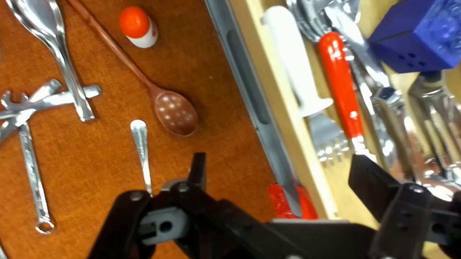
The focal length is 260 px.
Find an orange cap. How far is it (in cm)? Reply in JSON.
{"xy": [135, 23], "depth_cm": 24.8}
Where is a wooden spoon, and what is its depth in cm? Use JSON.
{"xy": [175, 110], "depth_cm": 30.5}
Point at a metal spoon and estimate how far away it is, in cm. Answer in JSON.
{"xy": [138, 127], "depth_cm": 31.5}
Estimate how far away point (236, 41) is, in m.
0.313
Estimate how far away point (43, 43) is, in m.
0.292
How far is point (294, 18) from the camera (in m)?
0.190
